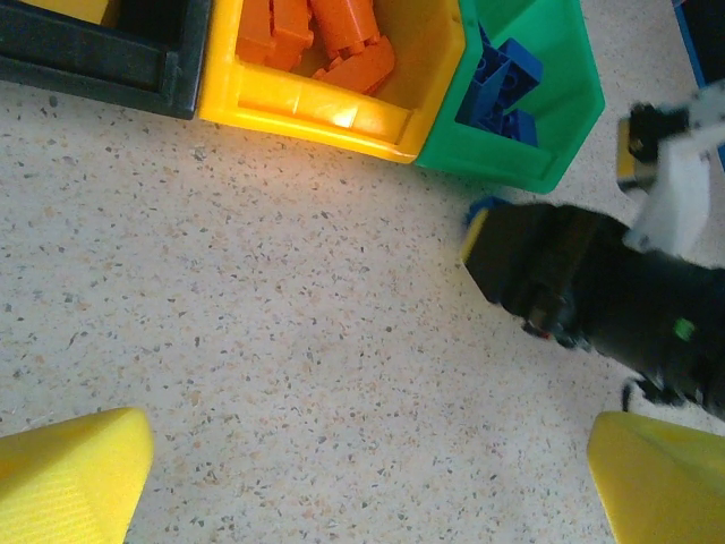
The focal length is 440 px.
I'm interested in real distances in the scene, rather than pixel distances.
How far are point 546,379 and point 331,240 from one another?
0.182 metres

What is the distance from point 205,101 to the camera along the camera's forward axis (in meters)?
0.191

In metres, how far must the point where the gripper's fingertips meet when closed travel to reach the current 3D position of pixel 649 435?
0.052

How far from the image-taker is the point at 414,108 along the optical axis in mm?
239

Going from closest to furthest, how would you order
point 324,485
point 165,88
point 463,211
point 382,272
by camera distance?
point 165,88
point 324,485
point 382,272
point 463,211

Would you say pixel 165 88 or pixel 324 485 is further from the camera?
pixel 324 485

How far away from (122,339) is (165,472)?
0.190ft

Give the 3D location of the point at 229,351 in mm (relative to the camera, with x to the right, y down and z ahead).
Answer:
(-62, 38, 206)

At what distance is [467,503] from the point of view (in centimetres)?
24.9

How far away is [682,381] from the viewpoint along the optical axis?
179mm

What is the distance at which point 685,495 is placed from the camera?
67mm

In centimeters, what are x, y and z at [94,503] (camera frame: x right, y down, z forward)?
(-4.6, 4.0, 7.6)

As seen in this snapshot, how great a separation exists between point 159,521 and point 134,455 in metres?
0.115

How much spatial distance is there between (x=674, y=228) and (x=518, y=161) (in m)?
0.104

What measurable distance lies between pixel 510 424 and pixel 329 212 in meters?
0.175

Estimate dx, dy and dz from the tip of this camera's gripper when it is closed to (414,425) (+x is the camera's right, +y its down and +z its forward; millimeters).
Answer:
(27, 51, 152)

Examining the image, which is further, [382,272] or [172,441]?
[382,272]

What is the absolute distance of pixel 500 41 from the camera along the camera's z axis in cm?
35.1

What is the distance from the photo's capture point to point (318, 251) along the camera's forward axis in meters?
0.242

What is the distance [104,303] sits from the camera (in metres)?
0.185

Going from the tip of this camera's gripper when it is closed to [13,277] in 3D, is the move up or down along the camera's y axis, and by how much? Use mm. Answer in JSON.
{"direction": "up", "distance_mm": 32}

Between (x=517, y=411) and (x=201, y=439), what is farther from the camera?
(x=517, y=411)

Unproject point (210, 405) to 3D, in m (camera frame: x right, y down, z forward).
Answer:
(-0.068, 0.060, 0.196)

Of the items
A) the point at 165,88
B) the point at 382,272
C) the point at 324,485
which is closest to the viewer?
the point at 165,88

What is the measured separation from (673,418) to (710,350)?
255 mm

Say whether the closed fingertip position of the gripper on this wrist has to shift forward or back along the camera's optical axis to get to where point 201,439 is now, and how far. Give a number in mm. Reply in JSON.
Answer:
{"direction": "forward", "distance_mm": 97}

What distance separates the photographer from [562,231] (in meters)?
0.216
